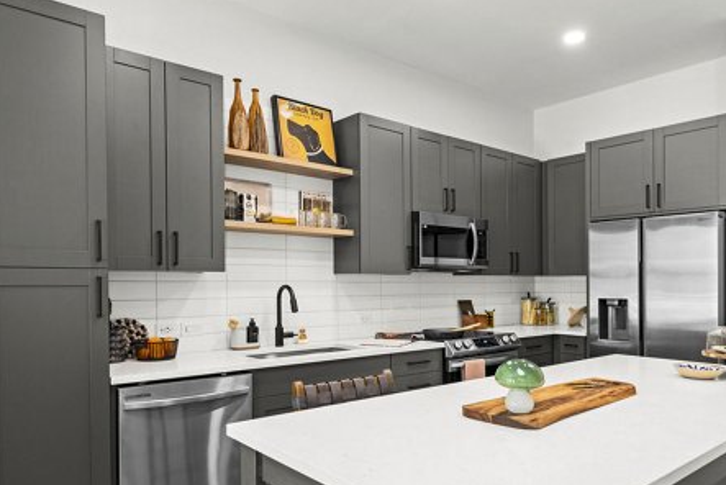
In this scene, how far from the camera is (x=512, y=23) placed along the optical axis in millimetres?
3856

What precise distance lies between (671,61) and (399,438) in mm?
4215

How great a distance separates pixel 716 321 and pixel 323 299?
264 cm

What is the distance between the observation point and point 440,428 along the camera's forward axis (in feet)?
5.04

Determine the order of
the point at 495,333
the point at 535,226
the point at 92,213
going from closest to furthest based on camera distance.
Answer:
the point at 92,213
the point at 495,333
the point at 535,226

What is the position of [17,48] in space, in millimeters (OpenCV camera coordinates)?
(-1350, -758, 2429)

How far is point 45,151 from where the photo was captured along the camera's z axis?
2.46 m

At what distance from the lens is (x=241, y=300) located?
3610mm

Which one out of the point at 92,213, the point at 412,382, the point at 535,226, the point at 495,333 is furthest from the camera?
the point at 535,226

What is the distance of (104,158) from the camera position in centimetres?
262

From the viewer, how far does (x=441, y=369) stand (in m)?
3.78

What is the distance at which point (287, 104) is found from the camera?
3.84m

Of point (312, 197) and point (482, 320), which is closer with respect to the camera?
point (312, 197)

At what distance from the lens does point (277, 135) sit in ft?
12.4

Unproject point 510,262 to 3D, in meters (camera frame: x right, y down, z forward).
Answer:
(1.27, 0.18, 4.86)

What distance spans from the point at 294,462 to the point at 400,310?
3171 millimetres

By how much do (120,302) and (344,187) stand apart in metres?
1.62

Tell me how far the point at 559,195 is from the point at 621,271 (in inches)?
44.0

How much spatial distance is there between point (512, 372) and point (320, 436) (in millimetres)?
562

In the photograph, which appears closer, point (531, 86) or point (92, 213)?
point (92, 213)

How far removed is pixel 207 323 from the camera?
345 cm

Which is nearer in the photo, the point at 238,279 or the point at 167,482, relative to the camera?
the point at 167,482

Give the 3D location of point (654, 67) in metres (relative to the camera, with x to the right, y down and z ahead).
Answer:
(2.35, -1.41, 4.55)
